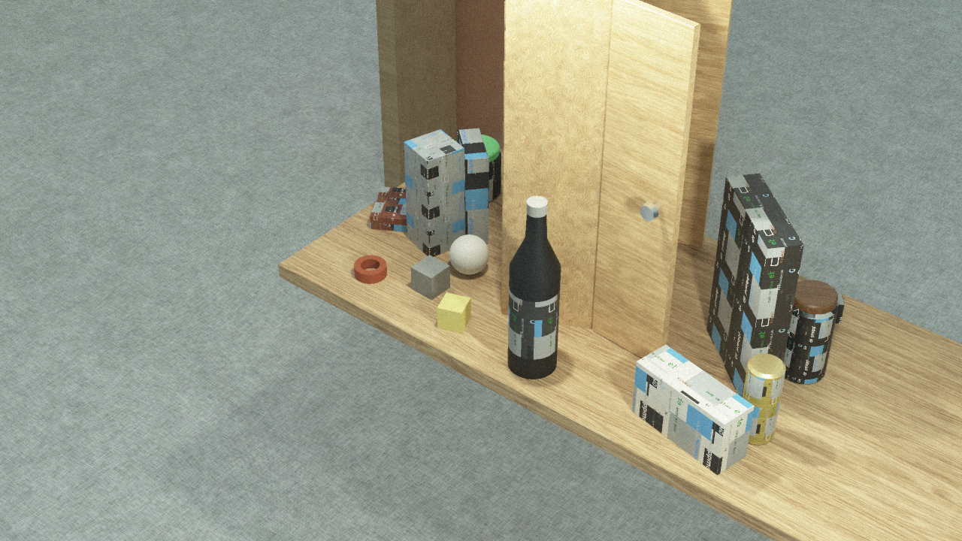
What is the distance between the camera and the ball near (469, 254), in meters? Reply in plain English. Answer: In this image, the depth of the ball near (469, 254) is roughly 2.30 meters.
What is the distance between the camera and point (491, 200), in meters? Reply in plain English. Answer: In this image, the depth of point (491, 200) is roughly 2.52 meters.
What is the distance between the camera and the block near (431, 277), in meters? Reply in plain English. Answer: In this image, the depth of the block near (431, 277) is roughly 2.26 meters.
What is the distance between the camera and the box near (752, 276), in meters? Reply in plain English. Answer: In this image, the depth of the box near (752, 276) is roughly 1.98 meters.
